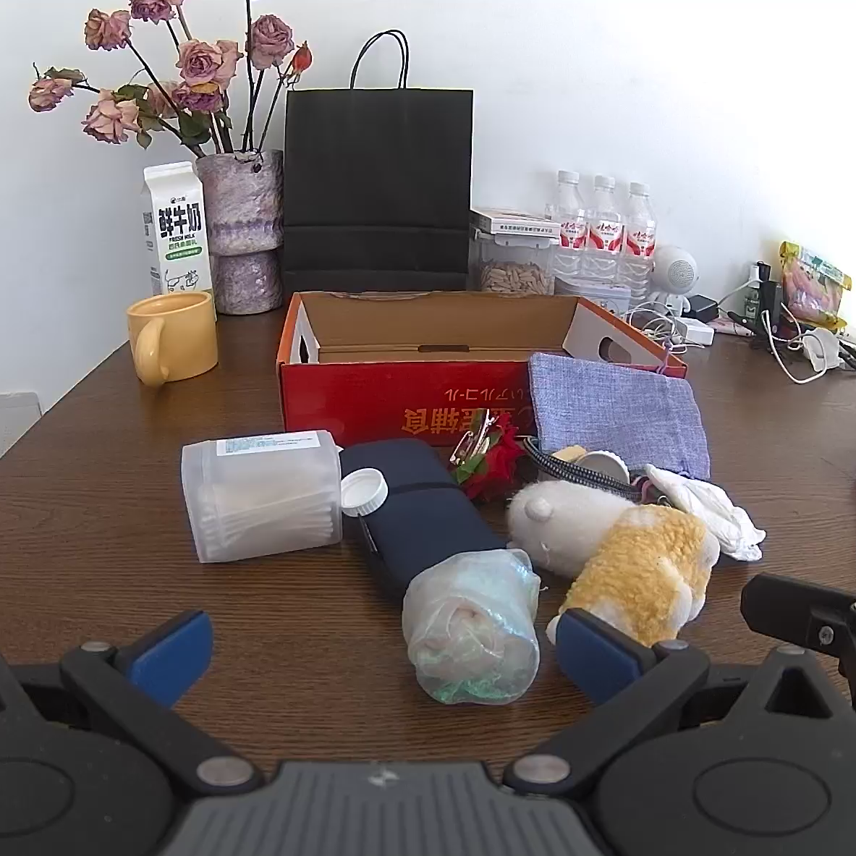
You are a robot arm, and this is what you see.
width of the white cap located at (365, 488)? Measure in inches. ~1.1in
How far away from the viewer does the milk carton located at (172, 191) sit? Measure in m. ~0.596m
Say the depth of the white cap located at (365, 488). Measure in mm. ~305mm
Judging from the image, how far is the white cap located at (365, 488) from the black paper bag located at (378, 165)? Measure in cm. ~54.2cm
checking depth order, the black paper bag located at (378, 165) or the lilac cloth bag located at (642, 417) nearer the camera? The lilac cloth bag
